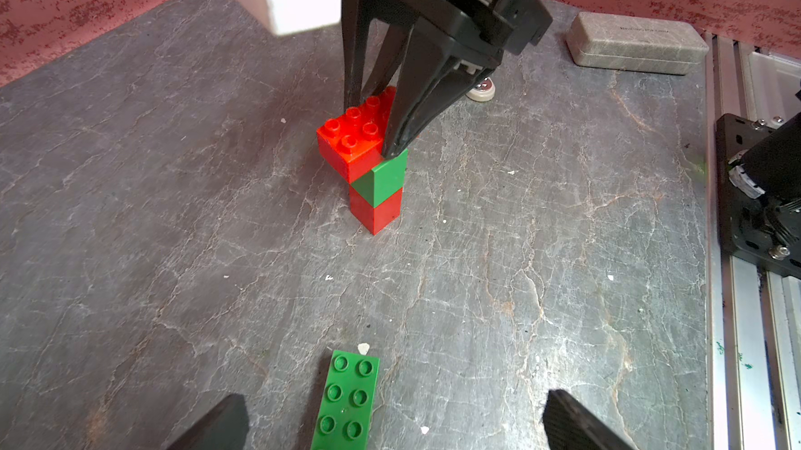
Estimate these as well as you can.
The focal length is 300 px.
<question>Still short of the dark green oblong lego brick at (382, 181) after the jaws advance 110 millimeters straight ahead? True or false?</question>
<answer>True</answer>
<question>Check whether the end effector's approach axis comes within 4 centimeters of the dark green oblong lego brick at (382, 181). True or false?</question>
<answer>True</answer>
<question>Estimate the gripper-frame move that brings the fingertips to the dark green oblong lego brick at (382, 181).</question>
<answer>Left by 9 millimeters, up by 21 millimeters, forward by 148 millimeters</answer>
